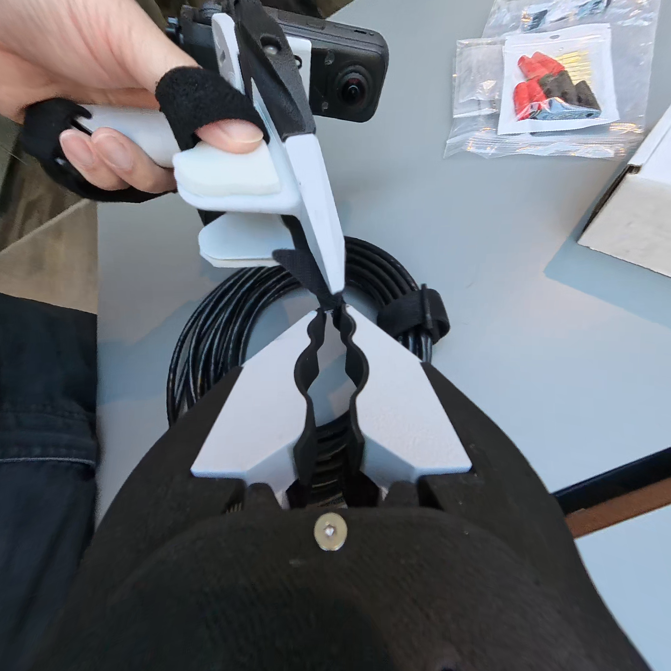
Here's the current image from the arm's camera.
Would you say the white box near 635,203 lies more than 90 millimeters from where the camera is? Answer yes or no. yes
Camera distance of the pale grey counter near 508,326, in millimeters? approximately 183 millimeters
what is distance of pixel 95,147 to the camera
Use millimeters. approximately 123 millimeters
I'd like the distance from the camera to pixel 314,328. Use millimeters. approximately 119 millimeters
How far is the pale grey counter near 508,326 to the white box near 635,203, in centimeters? approximately 8.6 centimeters
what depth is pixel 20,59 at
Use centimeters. approximately 10.8 centimeters
